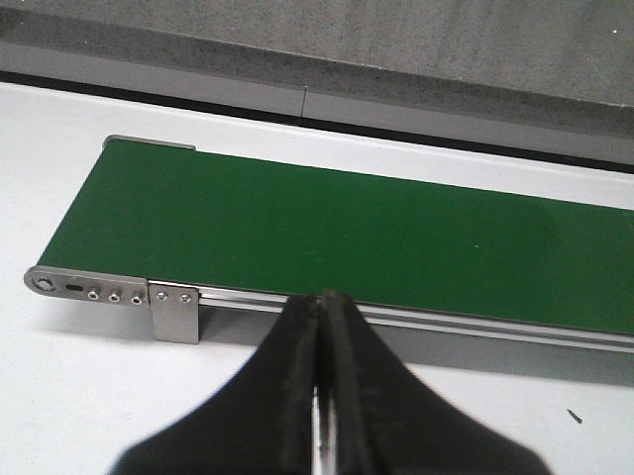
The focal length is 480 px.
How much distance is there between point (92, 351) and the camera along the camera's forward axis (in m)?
0.36

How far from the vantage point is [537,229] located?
431 mm

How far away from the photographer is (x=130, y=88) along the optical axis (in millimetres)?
596

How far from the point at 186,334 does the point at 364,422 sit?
1.071 feet

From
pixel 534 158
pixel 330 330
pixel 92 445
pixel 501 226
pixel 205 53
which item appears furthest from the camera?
pixel 534 158

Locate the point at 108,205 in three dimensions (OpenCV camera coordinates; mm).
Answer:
(-161, -8, 377)

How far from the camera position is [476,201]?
0.45 metres

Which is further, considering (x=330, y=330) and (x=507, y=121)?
(x=507, y=121)

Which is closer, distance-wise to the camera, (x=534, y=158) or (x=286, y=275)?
(x=286, y=275)

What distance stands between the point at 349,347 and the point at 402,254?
0.992 ft

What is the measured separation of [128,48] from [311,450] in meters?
0.57

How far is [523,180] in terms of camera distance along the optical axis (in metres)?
0.60

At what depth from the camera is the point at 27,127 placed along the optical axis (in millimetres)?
533

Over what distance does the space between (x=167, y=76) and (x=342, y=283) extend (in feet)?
1.20

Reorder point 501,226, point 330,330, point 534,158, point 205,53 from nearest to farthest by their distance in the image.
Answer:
point 330,330 → point 501,226 → point 205,53 → point 534,158

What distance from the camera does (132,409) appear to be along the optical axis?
337 millimetres

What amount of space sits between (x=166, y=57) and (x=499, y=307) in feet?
1.44

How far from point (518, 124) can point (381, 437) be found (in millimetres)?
611

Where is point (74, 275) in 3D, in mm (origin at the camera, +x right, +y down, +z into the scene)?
(-162, 40, 325)

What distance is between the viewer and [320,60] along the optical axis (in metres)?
0.55

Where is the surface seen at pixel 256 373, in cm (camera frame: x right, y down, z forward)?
(-1.0, 2.6, 8.1)

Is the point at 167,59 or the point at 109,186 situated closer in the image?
the point at 109,186

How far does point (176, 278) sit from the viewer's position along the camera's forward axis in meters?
0.34
